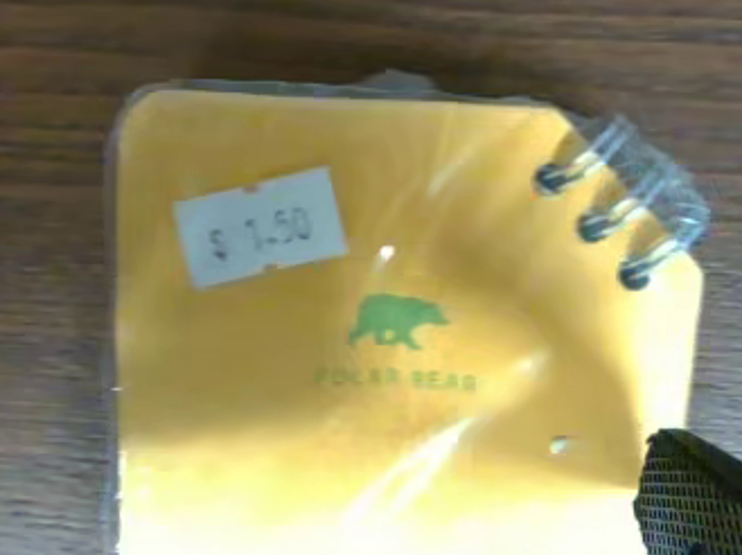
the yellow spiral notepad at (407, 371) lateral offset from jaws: 13 mm to the right
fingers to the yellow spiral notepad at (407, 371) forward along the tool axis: 9 mm
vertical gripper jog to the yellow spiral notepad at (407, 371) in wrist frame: 9 mm up
